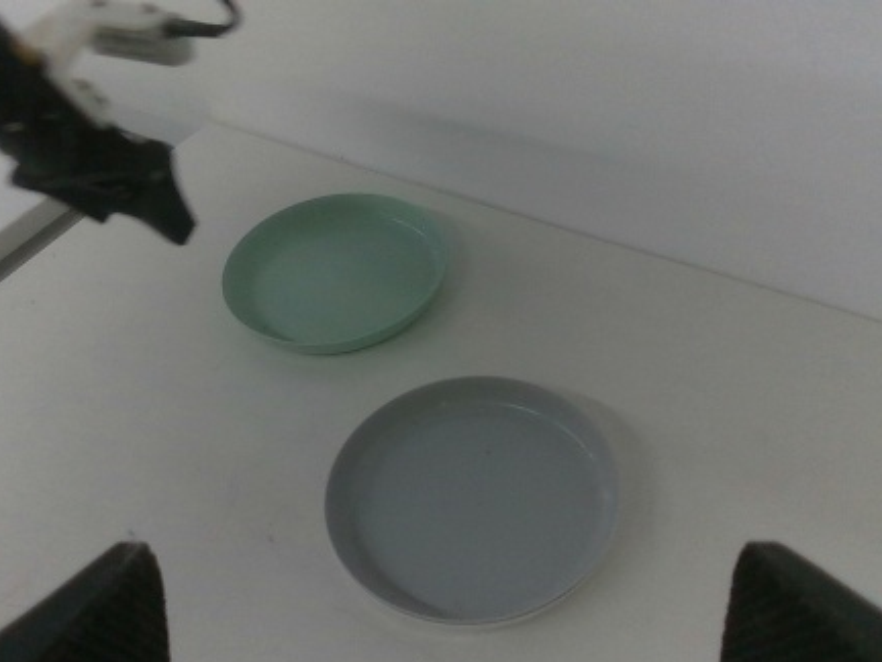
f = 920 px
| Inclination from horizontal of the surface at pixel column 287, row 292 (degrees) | 1 deg |
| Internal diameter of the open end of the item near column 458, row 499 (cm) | 17.1cm |
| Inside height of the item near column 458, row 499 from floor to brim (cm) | 1.3cm |
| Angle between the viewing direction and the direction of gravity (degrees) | 46 deg |
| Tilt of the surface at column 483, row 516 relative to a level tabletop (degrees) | 1 deg |
